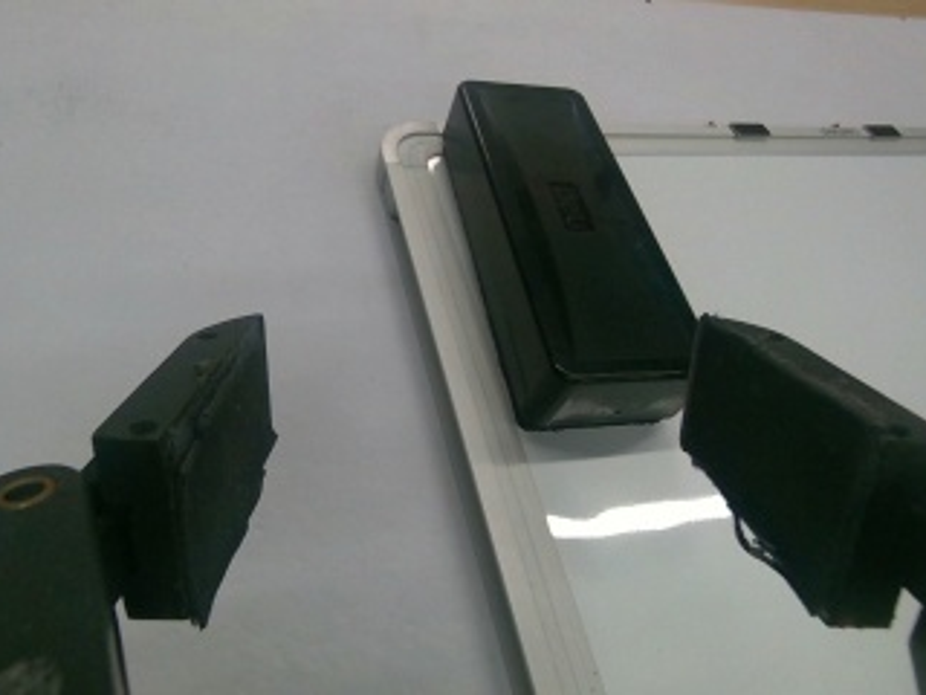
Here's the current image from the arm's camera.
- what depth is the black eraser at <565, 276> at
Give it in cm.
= 17.4
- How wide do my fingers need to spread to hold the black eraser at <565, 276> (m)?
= 0.053
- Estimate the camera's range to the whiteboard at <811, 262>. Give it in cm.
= 25.0
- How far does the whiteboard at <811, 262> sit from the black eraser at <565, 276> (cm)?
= 14.1
